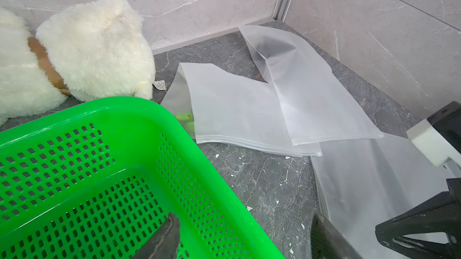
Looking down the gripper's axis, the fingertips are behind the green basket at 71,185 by 115 millimeters.
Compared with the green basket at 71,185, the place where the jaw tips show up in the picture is lower.
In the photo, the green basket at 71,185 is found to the left of the gripper.
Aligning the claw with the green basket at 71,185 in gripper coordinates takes 204 millimeters left and 90 millimeters down.
